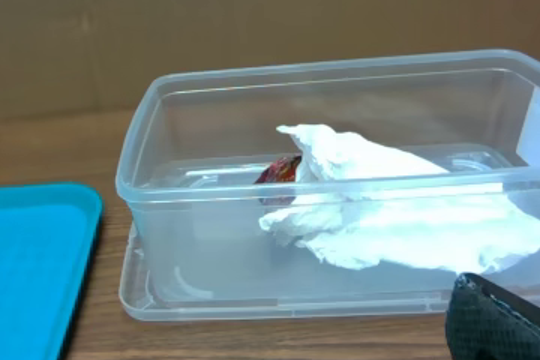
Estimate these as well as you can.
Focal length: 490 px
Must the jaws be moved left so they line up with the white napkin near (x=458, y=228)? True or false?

false

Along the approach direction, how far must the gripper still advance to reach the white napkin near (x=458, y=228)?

20.5 centimeters

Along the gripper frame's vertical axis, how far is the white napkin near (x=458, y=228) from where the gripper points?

13.8 centimeters down

